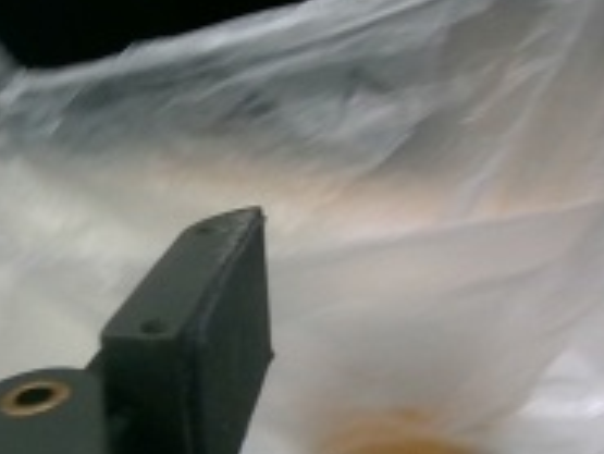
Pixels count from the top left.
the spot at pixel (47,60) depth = 1421 millimeters
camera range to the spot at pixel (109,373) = 74 millimeters
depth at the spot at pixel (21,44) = 1388 millimeters
